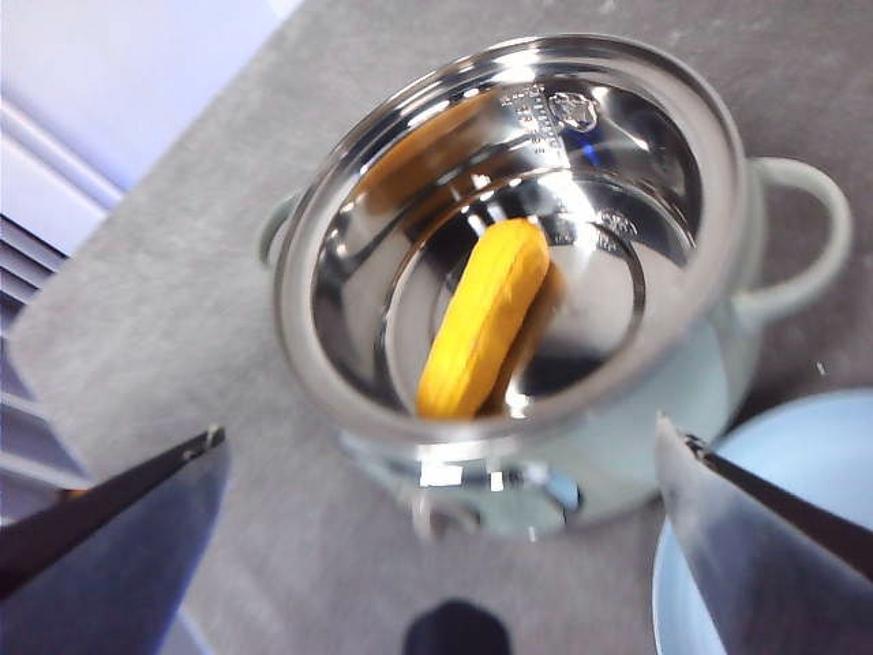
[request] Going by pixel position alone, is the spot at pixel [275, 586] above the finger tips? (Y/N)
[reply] N
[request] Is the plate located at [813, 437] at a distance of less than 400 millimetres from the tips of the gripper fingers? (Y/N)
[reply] Y
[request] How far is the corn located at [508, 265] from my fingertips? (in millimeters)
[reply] about 211 millimetres
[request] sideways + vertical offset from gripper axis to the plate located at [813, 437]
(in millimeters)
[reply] right by 180 millimetres; down by 88 millimetres
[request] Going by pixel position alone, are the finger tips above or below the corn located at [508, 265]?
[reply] below
